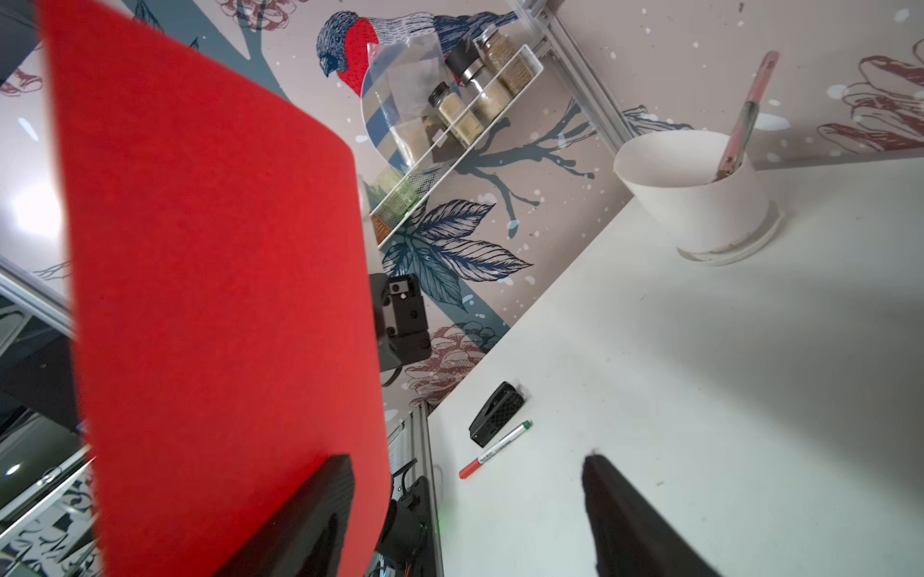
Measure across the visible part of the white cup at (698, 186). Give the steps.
Actual span ≈ 19.1 cm
Opposite edges: (655, 132), (751, 252)
Span in pixels = √((751 − 655)² + (252 − 132)²) = 154 px
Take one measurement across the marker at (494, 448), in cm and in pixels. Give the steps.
Actual span ≈ 14.6 cm
Opposite edges: (459, 476), (530, 421)
Span in pixels = √((530 − 459)² + (476 − 421)²) = 90 px
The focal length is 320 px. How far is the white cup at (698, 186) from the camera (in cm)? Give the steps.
Depth = focal length × actual span ÷ span in pixels = 320 × 19.1 ÷ 154 = 39.7 cm
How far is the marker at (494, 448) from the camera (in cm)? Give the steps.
Depth = focal length × actual span ÷ span in pixels = 320 × 14.6 ÷ 90 = 51.9 cm
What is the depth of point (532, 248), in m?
0.785
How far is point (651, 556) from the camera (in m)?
0.064
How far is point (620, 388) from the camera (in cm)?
42.3
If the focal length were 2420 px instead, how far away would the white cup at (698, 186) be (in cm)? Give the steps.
Depth = focal length × actual span ÷ span in pixels = 2420 × 19.1 ÷ 154 = 300.1 cm
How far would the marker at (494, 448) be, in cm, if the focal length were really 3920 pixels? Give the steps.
Depth = focal length × actual span ÷ span in pixels = 3920 × 14.6 ÷ 90 = 635.9 cm
